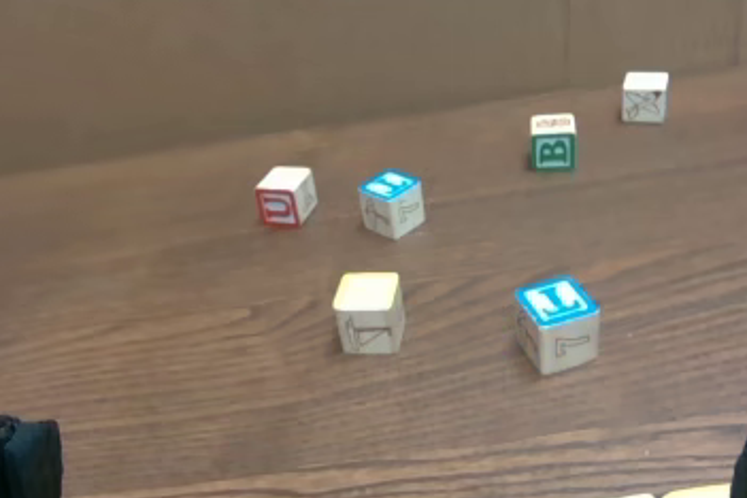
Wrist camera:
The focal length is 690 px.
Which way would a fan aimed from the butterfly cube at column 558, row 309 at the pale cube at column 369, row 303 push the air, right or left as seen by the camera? left
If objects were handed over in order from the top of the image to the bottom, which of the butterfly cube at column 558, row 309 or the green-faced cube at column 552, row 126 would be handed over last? the butterfly cube
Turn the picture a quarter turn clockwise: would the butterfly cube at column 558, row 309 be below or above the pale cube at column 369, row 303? below
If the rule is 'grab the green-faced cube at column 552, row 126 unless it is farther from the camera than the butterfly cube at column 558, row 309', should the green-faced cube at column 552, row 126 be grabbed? no
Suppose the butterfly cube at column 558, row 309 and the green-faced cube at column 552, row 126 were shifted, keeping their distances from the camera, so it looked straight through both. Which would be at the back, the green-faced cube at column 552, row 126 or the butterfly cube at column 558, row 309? the green-faced cube
